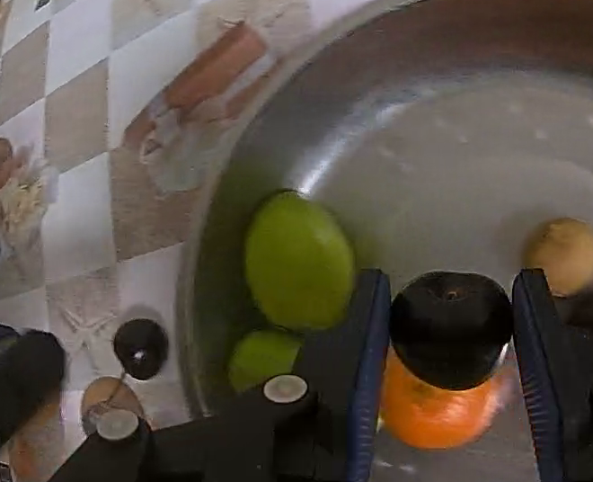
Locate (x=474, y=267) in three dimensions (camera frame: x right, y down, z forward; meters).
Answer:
(0.063, 0.010, 0.191)

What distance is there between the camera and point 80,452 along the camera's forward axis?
0.250 ft

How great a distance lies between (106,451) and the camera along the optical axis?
7.6 centimetres

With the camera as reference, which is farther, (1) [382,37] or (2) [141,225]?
(2) [141,225]

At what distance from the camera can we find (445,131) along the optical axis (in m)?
0.201

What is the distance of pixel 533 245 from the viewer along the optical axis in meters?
0.163

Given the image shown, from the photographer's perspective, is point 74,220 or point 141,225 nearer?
point 141,225

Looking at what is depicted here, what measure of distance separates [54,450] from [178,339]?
0.157m

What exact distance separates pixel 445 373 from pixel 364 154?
0.383ft

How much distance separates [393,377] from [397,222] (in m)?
0.064

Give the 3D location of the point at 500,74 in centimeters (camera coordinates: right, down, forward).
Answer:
(7.6, -6.2, 18.9)

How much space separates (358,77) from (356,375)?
0.142 m

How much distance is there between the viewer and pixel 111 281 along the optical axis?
0.918ft

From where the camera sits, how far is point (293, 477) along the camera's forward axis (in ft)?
0.249

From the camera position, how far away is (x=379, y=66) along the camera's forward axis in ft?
0.658

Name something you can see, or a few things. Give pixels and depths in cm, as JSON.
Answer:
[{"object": "large green fruit", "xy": [297, 262], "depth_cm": 19.2}, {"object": "metal bowl", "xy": [538, 84], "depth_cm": 18.3}, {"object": "brown fruit", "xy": [565, 244], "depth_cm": 15.5}, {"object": "dark round fruit", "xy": [450, 327], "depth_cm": 11.3}]

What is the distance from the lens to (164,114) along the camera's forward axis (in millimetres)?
276

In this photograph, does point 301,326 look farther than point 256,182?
No
